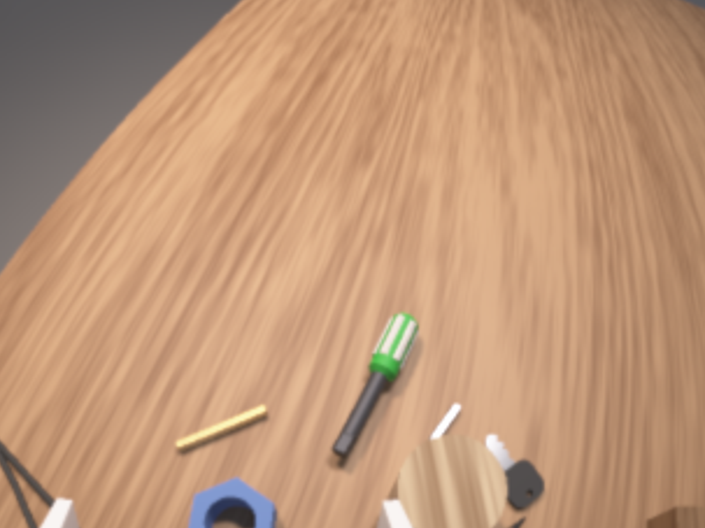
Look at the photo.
Need depth of the nut at x=215, y=508 from the camera.
=> 0.212 m
Tell me which of the point at x=131, y=370 and the cylinder at x=450, y=491 sits nearer to the lens.
=> the cylinder at x=450, y=491
Please estimate how far the nut at x=215, y=508 lies from the cylinder at x=450, y=491.
=> 0.111 m
Give me the depth of the screwdriver at x=380, y=373.
=> 0.262 m
what is distance of the point at x=171, y=345 to the camera
=> 0.283 m
how much behind the point at x=324, y=375 is the point at x=487, y=19
=> 0.324 m
